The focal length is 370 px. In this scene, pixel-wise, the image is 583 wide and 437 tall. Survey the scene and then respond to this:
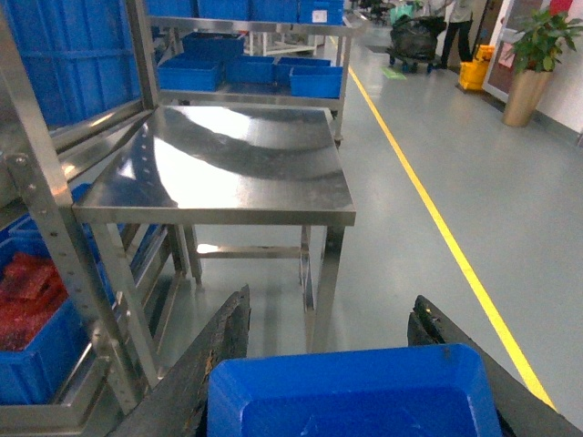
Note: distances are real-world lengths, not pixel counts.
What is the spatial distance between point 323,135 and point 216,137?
300mm

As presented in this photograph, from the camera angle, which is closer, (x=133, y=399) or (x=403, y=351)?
(x=403, y=351)

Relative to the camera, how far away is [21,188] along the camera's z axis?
2.003 ft

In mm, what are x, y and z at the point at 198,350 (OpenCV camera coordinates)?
(-21, 25, 76)

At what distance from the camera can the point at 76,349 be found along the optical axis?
909 millimetres

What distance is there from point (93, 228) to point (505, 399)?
787 millimetres

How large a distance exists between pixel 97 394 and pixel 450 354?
108.1 cm

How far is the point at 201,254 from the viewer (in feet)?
5.023

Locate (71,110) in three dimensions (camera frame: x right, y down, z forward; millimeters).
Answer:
(-559, -288, 900)

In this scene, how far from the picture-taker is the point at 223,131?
41.26 inches

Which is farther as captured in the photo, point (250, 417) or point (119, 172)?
point (119, 172)

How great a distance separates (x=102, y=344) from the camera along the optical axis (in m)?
0.874

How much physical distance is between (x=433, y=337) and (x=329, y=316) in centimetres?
83.9

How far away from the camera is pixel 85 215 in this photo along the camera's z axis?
2.278ft

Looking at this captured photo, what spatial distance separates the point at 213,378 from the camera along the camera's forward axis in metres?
0.062

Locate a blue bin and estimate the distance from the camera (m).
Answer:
(351, 396), 0.057 m

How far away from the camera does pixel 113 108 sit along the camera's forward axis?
1.016 m

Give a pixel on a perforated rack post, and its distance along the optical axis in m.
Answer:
[55, 228], 0.667 m

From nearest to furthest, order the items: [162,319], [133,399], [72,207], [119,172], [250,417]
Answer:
[250,417]
[72,207]
[119,172]
[133,399]
[162,319]
